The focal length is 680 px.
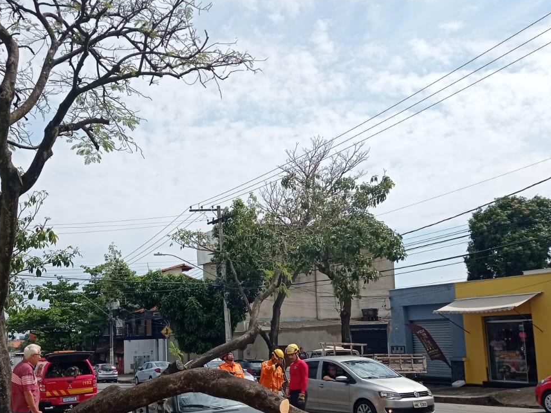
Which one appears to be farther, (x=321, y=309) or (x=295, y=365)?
(x=321, y=309)

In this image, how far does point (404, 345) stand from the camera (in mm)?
31953

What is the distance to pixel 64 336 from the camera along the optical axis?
184 feet

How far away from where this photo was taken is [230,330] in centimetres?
3829

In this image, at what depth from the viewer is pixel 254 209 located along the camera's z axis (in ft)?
98.8

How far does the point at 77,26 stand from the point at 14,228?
4.23 metres

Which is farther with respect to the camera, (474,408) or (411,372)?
(411,372)

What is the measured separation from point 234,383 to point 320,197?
68.1 ft

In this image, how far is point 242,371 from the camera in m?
14.1

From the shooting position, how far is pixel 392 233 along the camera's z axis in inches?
1176

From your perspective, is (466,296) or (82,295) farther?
(82,295)

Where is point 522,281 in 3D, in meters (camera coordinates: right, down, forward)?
(9.09, 2.82, 25.82)

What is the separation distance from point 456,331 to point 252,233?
9.58 metres

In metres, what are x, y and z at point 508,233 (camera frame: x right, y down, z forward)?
(12.90, 1.54, 39.01)

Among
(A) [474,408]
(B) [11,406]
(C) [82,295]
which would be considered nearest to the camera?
(B) [11,406]

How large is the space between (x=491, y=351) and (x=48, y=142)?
21.3m

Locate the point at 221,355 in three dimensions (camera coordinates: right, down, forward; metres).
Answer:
(-1.02, 2.83, 12.62)

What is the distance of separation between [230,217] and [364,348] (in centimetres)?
1097

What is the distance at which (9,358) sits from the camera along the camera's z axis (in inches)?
431

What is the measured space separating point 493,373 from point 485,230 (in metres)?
14.0

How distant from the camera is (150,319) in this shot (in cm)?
5674

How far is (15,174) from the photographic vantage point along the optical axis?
10415 millimetres

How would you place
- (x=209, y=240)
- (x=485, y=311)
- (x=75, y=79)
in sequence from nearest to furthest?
(x=75, y=79) < (x=485, y=311) < (x=209, y=240)
